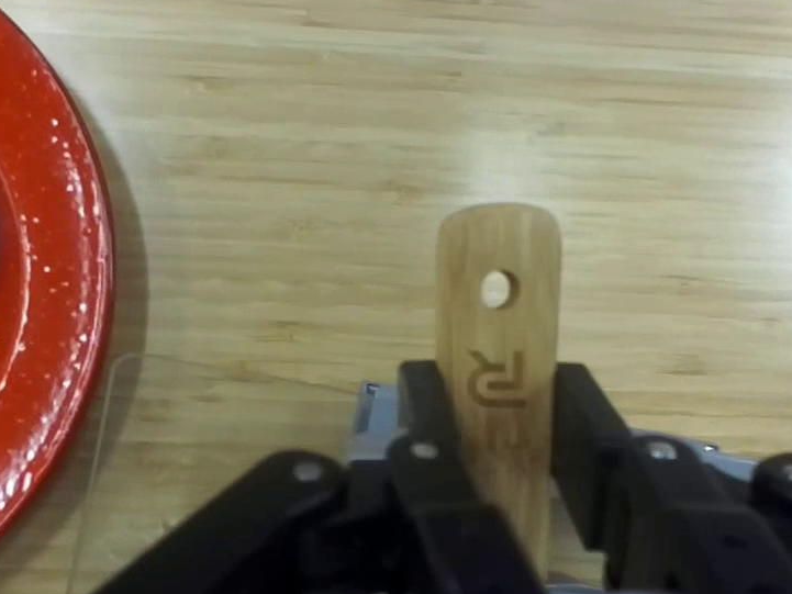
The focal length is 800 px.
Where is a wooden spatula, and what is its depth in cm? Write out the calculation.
Position in the image: (500, 237)
Endpoints: (446, 385), (551, 390)
Size in pixels = √((551 - 446)² + (390 - 385)²) = 105 px
True size ≈ 2.1 cm
Depth = focal length · true size / size in pixels = 800 · 2.1 / 105 = 16.0 cm
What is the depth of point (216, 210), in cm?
30.7
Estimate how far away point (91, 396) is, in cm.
27.6
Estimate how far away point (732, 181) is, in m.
0.32
